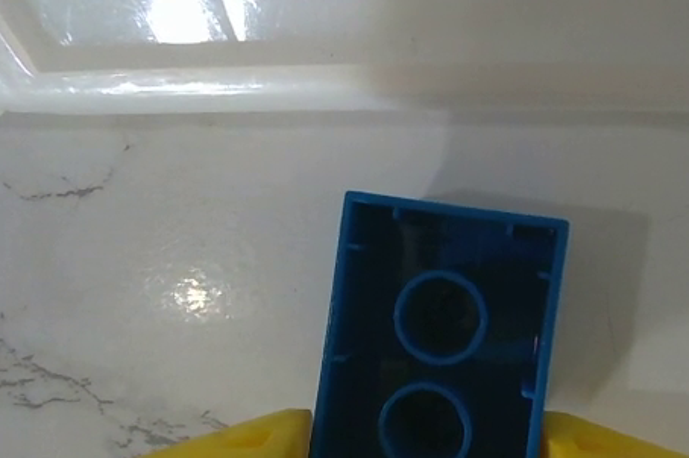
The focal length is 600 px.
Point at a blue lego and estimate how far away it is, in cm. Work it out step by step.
Position in the image: (443, 296)
Edge pixels: (322, 365), (544, 396)
Size in pixels = √((544 - 322)² + (396 - 365)²) = 224 px
True size ≈ 3.1 cm
Depth = focal length · true size / size in pixels = 600 · 3.1 / 224 = 8.3 cm
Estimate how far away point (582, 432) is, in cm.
8.2
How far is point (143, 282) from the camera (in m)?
0.12
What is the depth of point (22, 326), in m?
0.12
